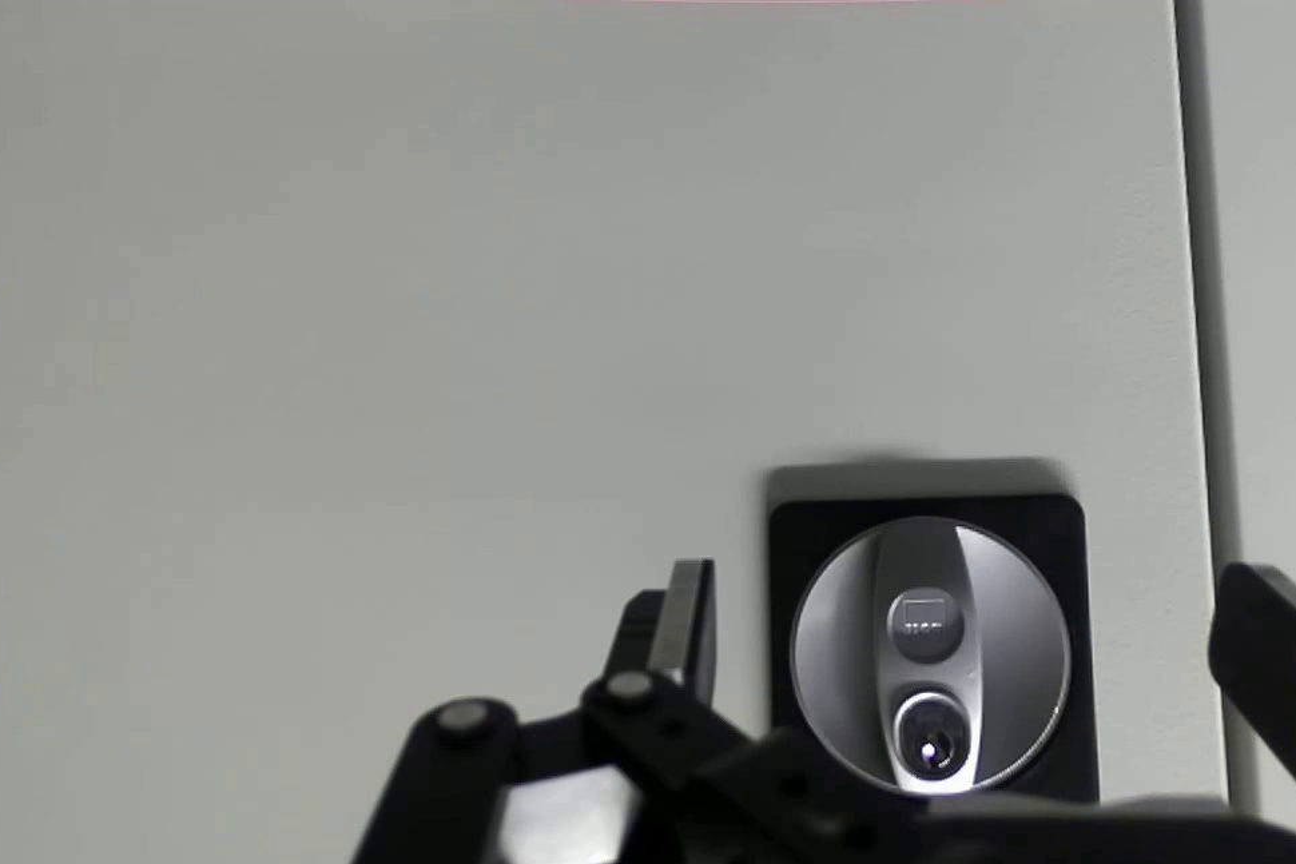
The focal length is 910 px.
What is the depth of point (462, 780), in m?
0.097
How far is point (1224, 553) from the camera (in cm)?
24.2
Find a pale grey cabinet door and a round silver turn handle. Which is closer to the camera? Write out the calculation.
Pale grey cabinet door: pixel (472, 335), depth ~ 27.9 cm
Round silver turn handle: pixel (930, 655), depth ~ 23.6 cm
Depths: 23.6 < 27.9
Closer to the camera: round silver turn handle
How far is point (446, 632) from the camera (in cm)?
27.2
